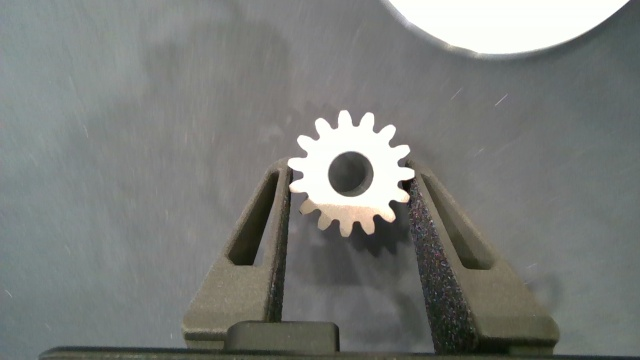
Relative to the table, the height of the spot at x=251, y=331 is 9.7 cm.
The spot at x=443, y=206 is 5.9 cm above the table.
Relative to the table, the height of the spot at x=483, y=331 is 9.4 cm.
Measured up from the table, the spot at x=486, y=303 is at 8.9 cm.
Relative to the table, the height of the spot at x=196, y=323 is 9.3 cm.
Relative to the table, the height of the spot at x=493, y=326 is 9.3 cm.
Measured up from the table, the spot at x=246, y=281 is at 8.6 cm.
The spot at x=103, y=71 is 0.0 cm above the table.
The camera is 15.8 cm above the table.
